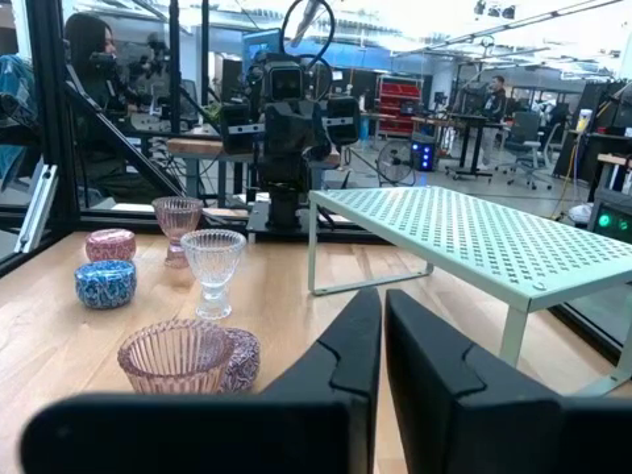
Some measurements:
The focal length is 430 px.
When you look at this photo, can you tell me which of the two, pixel column 473, row 208 or pixel column 500, row 58, is positioned farther away from the camera that took it?
pixel column 500, row 58
Would you say pixel column 478, row 74 or pixel column 75, row 321 is farther from the camera?
pixel column 478, row 74
Which of these is closer to the viewer: pixel column 448, row 29 or pixel column 253, row 86?
pixel column 253, row 86
Would you say pixel column 466, row 248 lies more than 20 cm from where the camera is? (Y/N)
Y
Could you tell me how far apart pixel column 500, row 58 and pixel column 75, row 321 really are (centimetres)? Digits only.
538.7
Report the point-to-point distance between pixel column 253, row 86 and pixel column 448, row 29. Give it in centimetres. Digits only.
493.2
